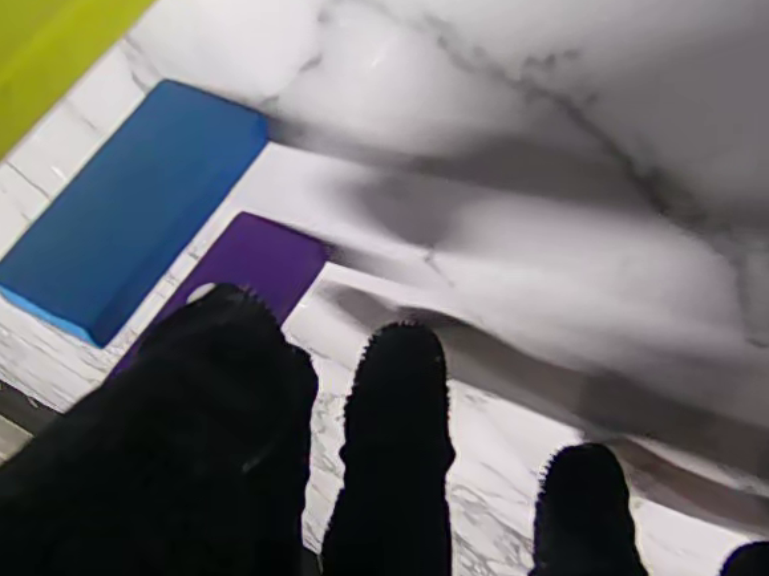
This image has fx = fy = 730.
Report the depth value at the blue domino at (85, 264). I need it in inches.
4.2
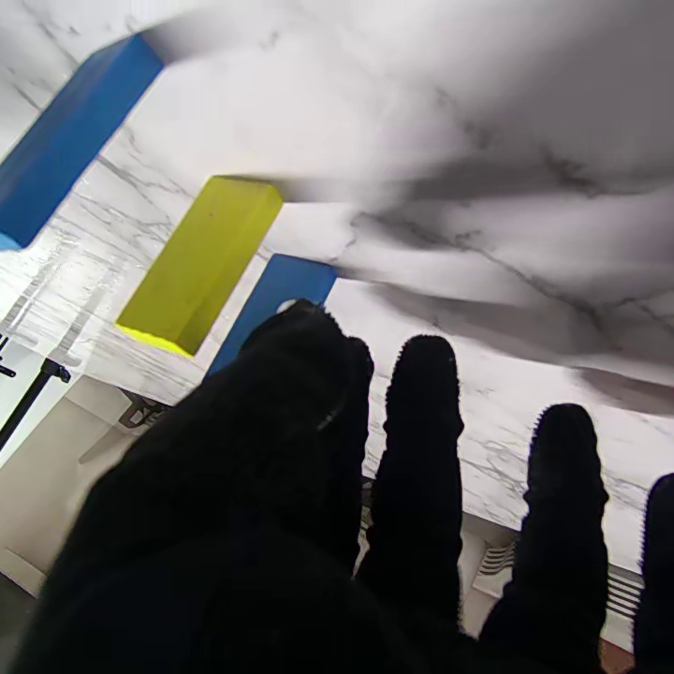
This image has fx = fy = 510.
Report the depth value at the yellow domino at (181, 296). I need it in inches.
4.4
